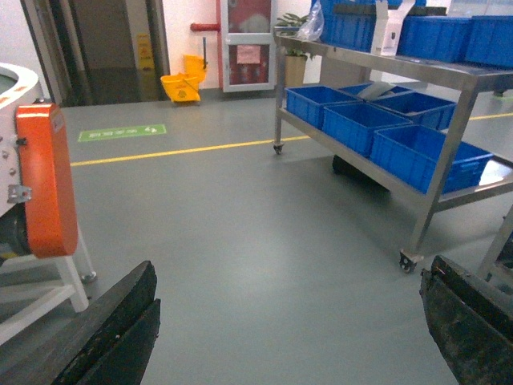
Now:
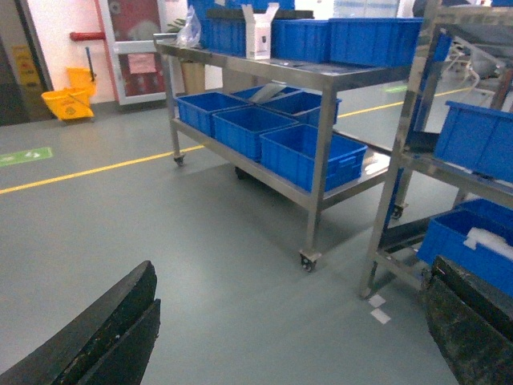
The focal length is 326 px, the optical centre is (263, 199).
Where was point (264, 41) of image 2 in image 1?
[393, 37]
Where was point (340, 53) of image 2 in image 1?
[478, 53]
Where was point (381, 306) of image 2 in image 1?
hidden
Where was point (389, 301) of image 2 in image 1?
hidden
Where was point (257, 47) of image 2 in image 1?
[385, 43]
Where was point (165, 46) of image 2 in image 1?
[286, 38]
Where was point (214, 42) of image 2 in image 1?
[335, 37]
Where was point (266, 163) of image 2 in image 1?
[376, 159]
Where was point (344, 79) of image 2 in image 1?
[489, 79]
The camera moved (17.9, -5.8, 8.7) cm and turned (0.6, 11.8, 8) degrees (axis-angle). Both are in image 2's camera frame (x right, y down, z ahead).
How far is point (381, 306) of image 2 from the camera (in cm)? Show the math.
In image 1: hidden, so can't triangulate
Depth ≈ 139.8 cm
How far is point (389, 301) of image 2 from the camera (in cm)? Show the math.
In image 1: hidden, so can't triangulate
Depth ≈ 142.2 cm
